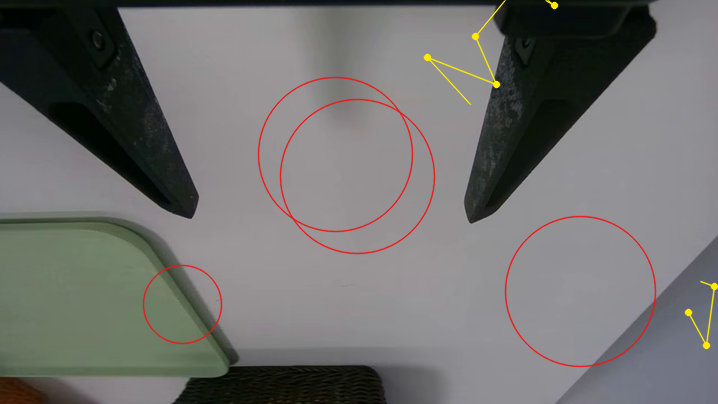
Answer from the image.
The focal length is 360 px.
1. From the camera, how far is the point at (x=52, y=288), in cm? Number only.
32.4
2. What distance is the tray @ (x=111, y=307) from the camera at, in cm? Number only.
34.6
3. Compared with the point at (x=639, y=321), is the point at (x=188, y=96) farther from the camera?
No.
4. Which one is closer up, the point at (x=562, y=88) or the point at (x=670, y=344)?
point at (x=562, y=88)
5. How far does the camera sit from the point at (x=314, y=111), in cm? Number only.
20.1
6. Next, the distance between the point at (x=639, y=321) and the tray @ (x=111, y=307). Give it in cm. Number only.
53.6
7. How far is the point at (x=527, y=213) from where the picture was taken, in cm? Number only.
25.3
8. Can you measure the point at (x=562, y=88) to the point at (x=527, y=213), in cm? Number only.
20.2
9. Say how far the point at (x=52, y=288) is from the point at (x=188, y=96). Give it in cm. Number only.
26.3
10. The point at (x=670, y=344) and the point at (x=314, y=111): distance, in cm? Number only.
39.7
